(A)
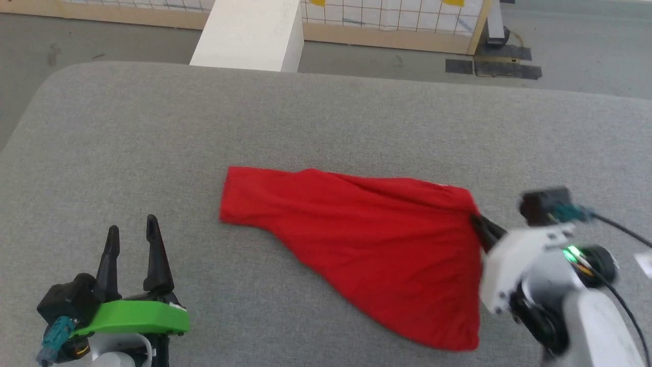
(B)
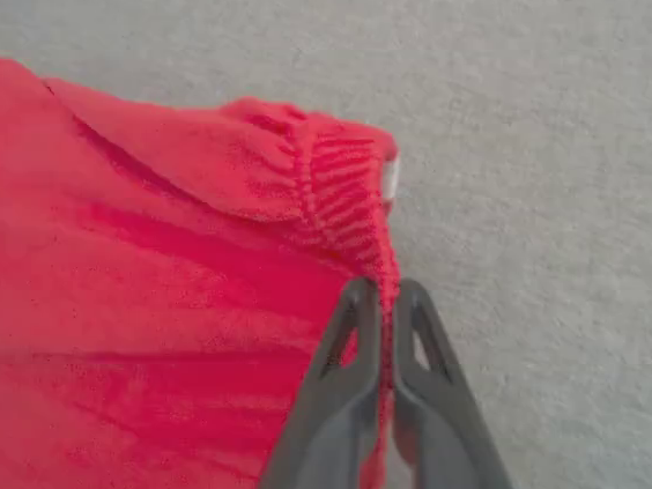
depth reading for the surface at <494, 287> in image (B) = 18.2 cm
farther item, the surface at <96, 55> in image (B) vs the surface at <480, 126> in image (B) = The surface at <96, 55> in image (B)
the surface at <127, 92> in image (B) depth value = 26.6 cm
